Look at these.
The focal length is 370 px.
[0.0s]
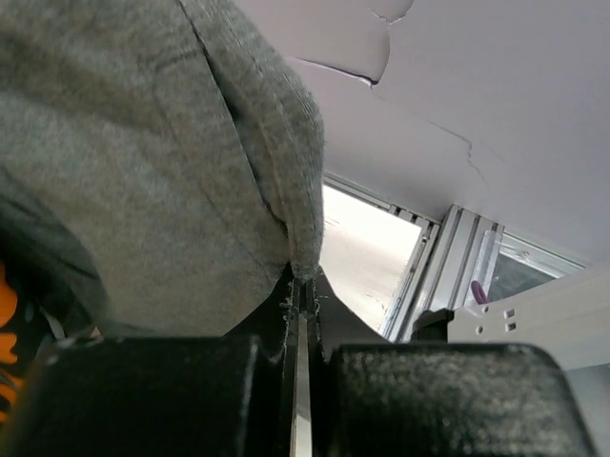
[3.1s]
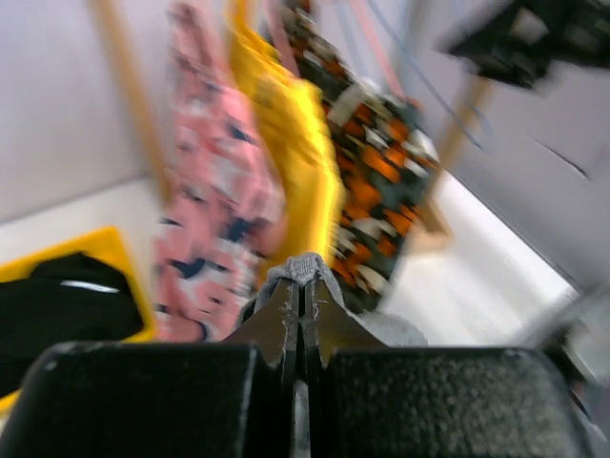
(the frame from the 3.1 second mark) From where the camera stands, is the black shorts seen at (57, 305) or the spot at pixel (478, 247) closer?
the black shorts seen at (57, 305)
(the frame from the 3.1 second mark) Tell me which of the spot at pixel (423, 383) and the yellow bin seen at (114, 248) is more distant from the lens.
the yellow bin seen at (114, 248)
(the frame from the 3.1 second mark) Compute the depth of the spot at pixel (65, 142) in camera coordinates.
707 millimeters
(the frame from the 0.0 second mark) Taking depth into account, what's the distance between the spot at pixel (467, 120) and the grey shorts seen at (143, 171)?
479 millimeters
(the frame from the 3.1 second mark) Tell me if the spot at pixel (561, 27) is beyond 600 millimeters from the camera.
no
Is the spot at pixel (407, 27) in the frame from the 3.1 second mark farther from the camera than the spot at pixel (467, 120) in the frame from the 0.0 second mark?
yes
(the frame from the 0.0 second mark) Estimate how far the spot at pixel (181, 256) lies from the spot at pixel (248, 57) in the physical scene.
96 millimeters
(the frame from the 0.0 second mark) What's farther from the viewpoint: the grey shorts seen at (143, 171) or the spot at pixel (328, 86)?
the spot at pixel (328, 86)
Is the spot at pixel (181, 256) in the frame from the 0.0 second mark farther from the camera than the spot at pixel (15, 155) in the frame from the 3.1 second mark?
no
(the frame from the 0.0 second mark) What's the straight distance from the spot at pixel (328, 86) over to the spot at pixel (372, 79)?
76 millimeters
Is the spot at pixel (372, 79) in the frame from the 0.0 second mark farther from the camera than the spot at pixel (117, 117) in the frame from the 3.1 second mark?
no
